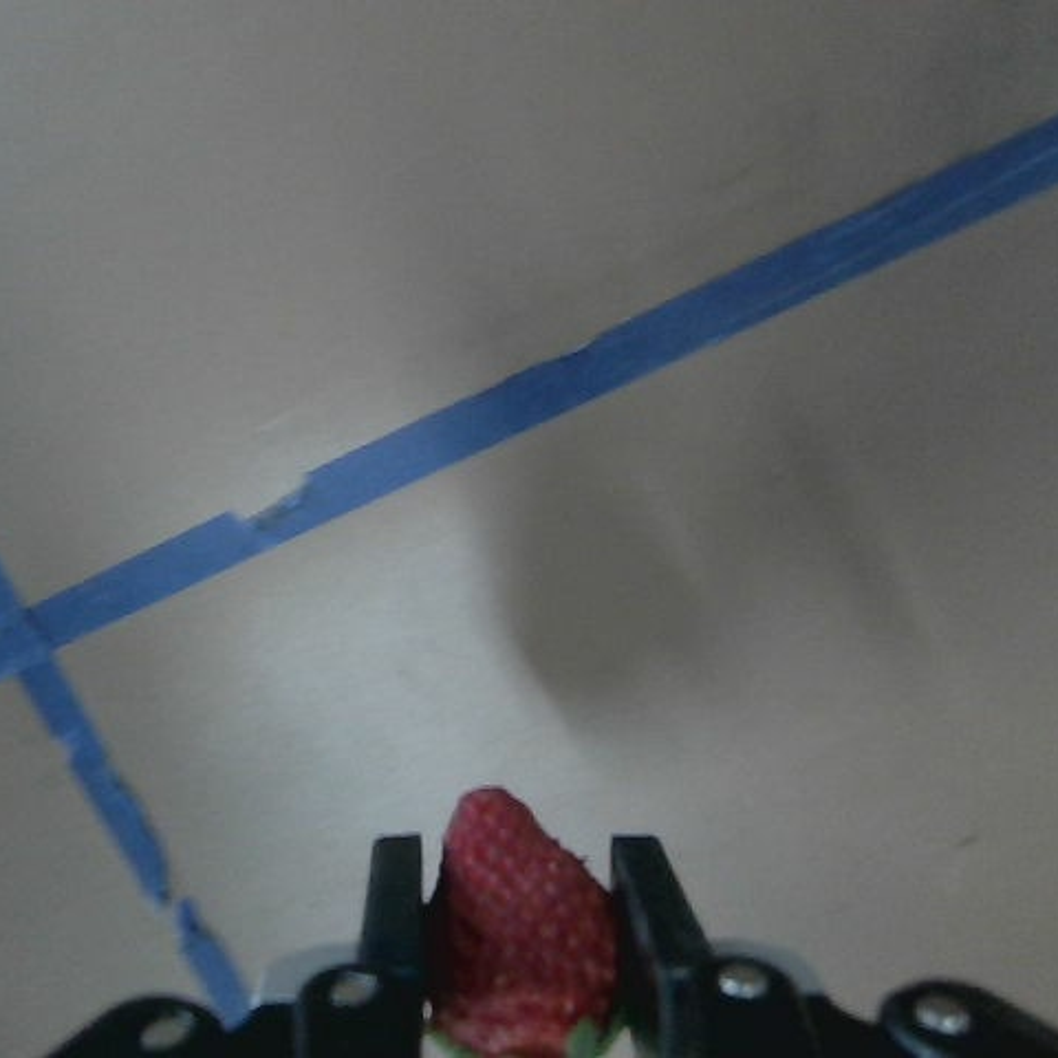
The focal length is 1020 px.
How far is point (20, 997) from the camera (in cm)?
22.4
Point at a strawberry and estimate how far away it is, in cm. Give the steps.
Location: (521, 937)
Opposite edges: (430, 922), (613, 922)
Size in pixels = 613 - 430 = 183 px
Physical size ≈ 2.5 cm
Depth = focal length * physical size / size in pixels = 1020 * 2.5 / 183 = 13.9 cm
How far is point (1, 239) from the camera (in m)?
0.188
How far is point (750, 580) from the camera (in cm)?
18.3
